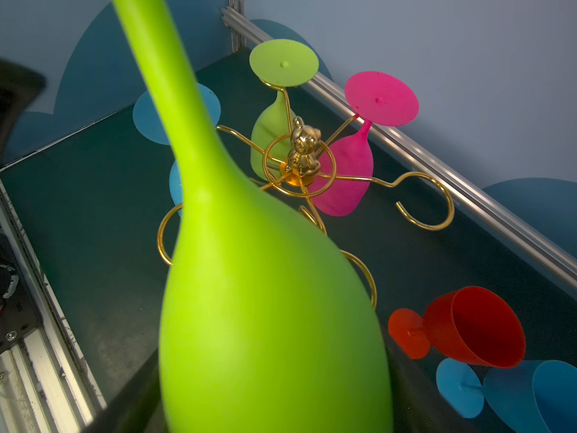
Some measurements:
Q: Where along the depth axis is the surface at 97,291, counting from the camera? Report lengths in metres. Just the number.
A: 0.418
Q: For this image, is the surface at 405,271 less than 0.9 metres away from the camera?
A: yes
